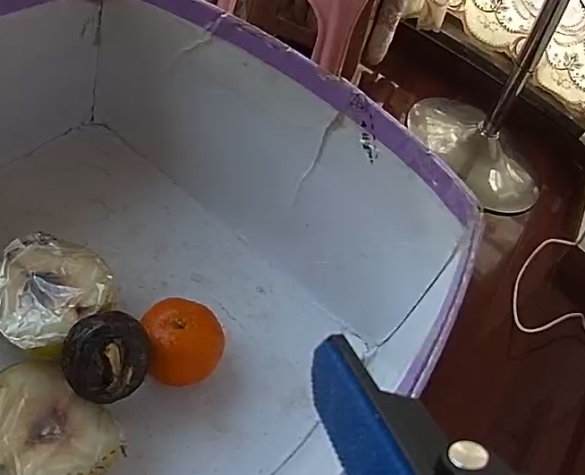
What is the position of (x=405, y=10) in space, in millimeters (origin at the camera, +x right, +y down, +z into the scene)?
(335, -600, 1400)

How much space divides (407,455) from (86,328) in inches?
6.31

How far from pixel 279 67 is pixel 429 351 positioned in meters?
0.16

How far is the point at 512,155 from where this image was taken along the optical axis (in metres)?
1.51

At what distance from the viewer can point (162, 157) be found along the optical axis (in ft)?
1.08

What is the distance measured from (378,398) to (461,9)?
1.74 metres

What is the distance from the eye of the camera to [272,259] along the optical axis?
12.33 inches

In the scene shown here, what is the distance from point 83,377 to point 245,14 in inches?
43.05

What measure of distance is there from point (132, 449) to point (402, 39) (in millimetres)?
1642

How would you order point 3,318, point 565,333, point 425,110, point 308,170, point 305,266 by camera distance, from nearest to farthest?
point 3,318 → point 308,170 → point 305,266 → point 565,333 → point 425,110

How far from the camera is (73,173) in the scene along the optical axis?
1.030 ft

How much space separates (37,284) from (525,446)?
102.5 cm

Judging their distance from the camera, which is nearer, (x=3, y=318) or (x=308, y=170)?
(x=3, y=318)

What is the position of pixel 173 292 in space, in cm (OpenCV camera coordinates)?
(-6.2, 2.9, 28.5)

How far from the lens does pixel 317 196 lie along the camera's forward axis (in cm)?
28.2

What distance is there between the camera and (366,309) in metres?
0.29

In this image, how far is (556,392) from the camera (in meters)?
1.07

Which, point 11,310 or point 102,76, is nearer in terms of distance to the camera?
point 11,310

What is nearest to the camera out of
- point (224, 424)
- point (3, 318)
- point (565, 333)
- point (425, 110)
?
point (3, 318)

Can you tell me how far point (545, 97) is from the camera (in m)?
1.55

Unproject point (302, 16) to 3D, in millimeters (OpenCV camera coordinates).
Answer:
(51, -607, 1456)

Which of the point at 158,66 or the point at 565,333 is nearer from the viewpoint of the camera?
the point at 158,66

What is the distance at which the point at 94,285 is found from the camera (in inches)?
9.21
